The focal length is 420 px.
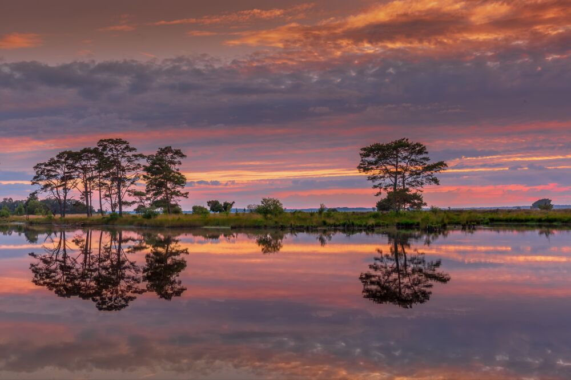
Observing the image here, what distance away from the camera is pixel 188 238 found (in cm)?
3775

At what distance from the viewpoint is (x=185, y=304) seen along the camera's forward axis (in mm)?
12016

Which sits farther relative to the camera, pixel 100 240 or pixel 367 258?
pixel 100 240

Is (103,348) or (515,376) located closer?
(515,376)

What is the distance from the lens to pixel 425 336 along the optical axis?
348 inches

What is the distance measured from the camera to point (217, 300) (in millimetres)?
12586

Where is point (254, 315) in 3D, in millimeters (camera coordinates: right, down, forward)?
(-781, 3219, 10836)

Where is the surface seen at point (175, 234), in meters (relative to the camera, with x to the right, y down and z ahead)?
(-11.39, 4.59, 43.94)

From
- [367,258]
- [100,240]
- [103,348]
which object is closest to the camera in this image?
[103,348]

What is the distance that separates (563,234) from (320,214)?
2653 cm

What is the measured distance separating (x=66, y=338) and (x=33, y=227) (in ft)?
214

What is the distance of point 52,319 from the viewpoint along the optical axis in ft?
35.3

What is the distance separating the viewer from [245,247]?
28.2 m

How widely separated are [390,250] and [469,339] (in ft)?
52.8

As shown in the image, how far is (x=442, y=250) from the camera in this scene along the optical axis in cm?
2484

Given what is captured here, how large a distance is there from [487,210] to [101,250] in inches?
2814

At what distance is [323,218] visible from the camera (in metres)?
52.4

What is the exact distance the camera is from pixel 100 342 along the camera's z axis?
8867 mm

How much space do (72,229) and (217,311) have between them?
183 ft

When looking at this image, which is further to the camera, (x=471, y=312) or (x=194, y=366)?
(x=471, y=312)

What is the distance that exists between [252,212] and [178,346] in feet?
164

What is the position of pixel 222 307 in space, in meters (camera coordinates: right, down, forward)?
(-1.74, 3.27, 11.80)

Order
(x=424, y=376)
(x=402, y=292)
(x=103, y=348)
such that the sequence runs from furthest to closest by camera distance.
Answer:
(x=402, y=292)
(x=103, y=348)
(x=424, y=376)
